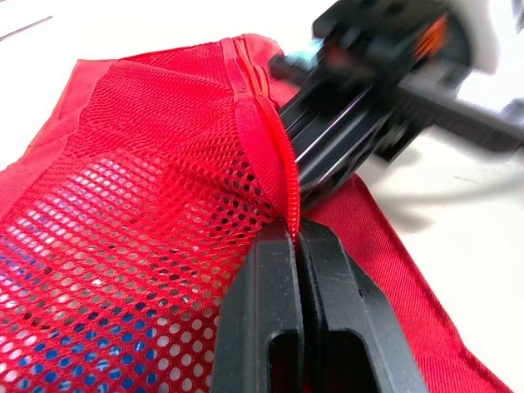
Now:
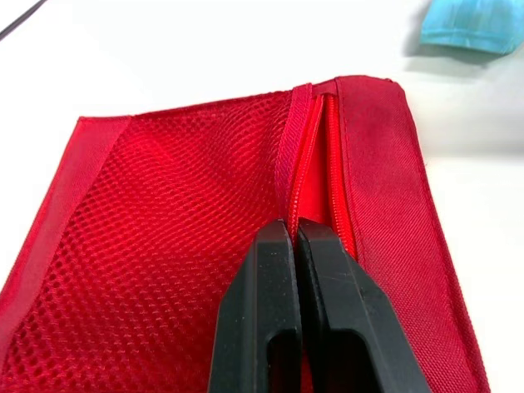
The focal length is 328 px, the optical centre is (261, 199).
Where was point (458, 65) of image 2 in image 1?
hidden
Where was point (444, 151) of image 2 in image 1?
hidden
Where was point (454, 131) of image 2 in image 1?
hidden
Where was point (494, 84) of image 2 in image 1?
hidden
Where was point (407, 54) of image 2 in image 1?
hidden
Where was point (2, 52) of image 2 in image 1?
out of view
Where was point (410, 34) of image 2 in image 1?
hidden
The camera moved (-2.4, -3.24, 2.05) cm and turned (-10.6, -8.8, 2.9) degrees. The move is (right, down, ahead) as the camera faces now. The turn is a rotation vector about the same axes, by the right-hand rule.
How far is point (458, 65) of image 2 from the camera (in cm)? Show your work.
Same point in image 1: hidden, so can't triangulate
Estimated depth ~ 16.7 cm
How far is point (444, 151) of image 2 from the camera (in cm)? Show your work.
Same point in image 1: hidden, so can't triangulate
Estimated depth ~ 13.9 cm
